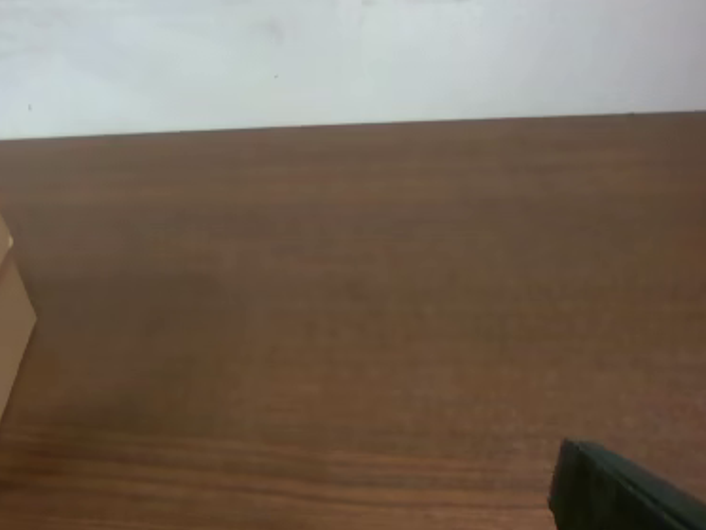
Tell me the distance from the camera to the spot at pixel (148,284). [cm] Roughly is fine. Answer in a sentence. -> The spot at pixel (148,284) has a depth from the camera of 41 cm.
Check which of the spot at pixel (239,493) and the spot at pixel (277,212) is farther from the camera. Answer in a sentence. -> As for the spot at pixel (239,493) and the spot at pixel (277,212), the farther away is the spot at pixel (277,212).
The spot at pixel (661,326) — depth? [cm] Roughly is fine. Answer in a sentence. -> Measured from the camera, the spot at pixel (661,326) is 38 cm away.
